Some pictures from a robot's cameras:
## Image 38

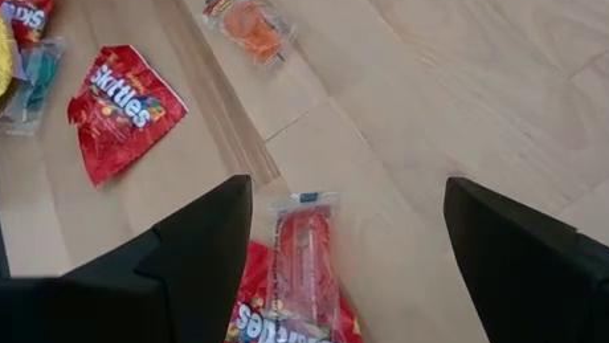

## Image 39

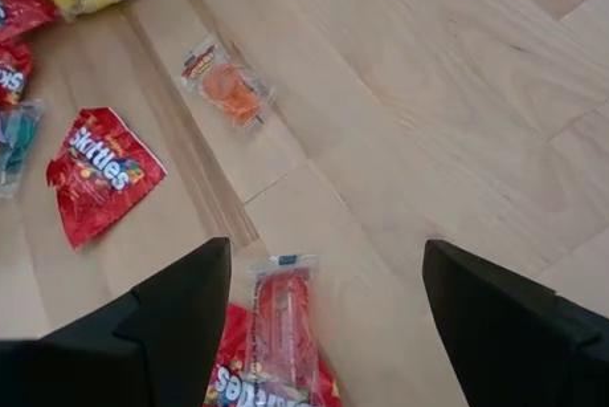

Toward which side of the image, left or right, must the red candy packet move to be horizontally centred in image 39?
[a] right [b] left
a

